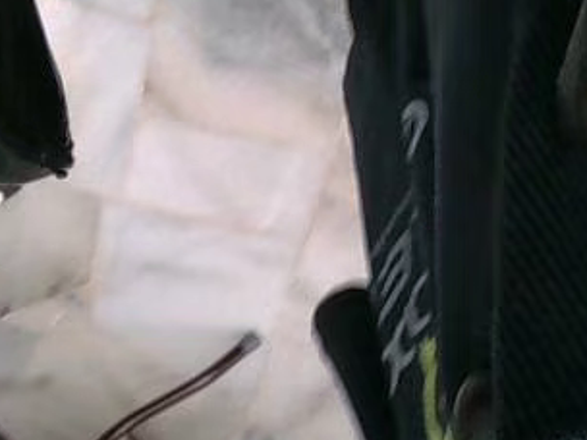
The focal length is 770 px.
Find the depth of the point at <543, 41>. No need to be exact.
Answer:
approximately 11 centimeters
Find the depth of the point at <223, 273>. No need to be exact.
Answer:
approximately 106 centimeters
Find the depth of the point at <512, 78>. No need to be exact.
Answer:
approximately 11 centimeters
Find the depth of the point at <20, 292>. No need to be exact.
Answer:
approximately 112 centimeters
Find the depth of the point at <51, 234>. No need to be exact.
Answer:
approximately 105 centimeters
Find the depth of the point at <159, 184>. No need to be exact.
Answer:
approximately 98 centimeters
